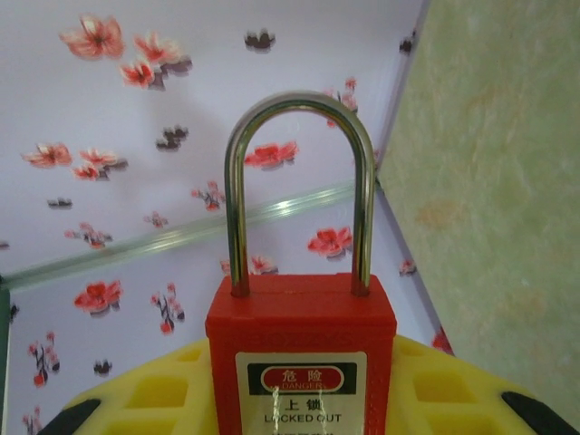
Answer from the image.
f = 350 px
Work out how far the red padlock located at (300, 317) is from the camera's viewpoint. about 71 mm
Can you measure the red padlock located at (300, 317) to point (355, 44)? about 542 mm
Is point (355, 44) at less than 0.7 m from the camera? yes
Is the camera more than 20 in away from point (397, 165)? yes
